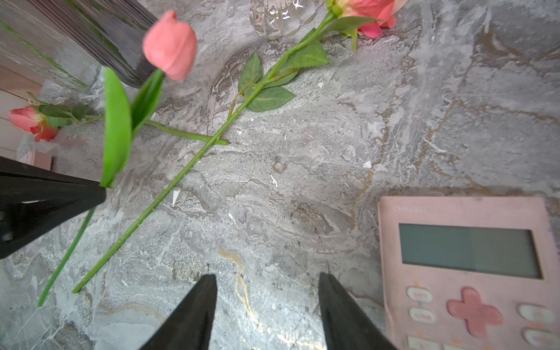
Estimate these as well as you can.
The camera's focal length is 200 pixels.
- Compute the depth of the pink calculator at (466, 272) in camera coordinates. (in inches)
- Estimated at 4.4 inches.
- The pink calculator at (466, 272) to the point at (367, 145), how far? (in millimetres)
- About 97 millimetres, straight-line.
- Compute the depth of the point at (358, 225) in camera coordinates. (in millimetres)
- About 154 millimetres.
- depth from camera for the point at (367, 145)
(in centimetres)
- Looks like 16.6 centimetres.
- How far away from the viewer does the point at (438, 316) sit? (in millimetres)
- Roughly 112 millimetres.
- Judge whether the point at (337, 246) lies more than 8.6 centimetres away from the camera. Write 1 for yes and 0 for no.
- 1
